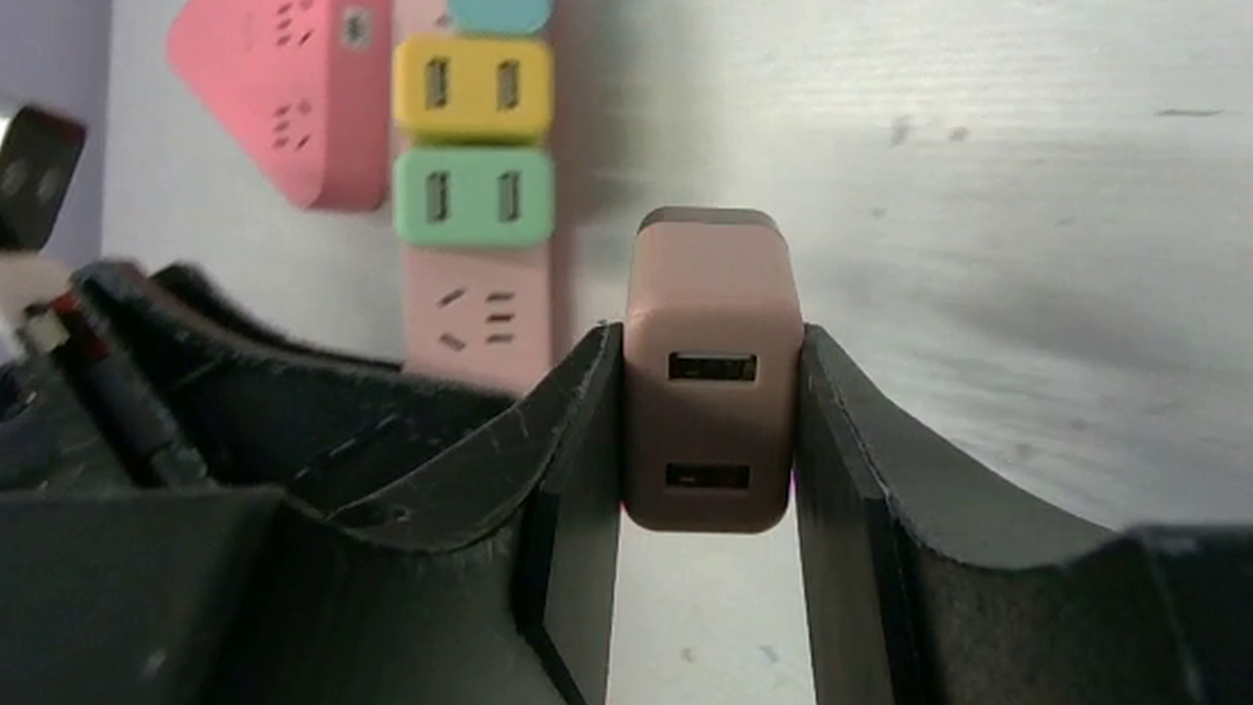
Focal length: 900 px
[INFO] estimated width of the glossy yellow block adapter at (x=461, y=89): 27 mm
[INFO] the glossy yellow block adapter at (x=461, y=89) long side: 39 mm
